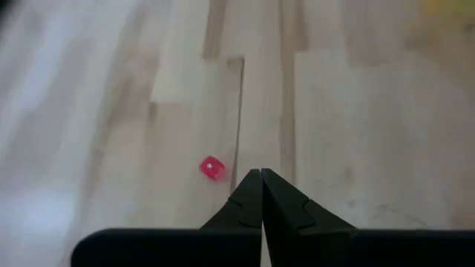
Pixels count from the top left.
The width of the tiny red cube is 0.020 m.
